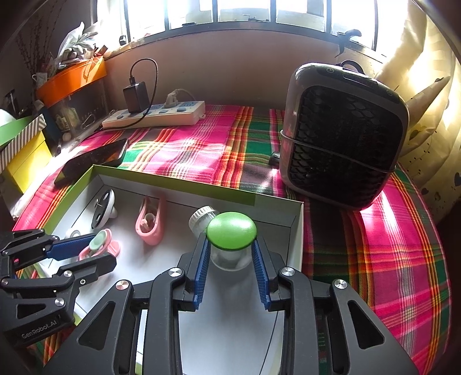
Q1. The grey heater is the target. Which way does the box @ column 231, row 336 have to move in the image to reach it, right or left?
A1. right

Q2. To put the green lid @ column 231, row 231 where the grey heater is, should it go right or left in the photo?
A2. right

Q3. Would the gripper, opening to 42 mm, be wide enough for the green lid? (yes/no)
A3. yes

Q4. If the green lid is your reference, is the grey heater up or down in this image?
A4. up

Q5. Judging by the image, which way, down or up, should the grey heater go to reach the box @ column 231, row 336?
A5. down

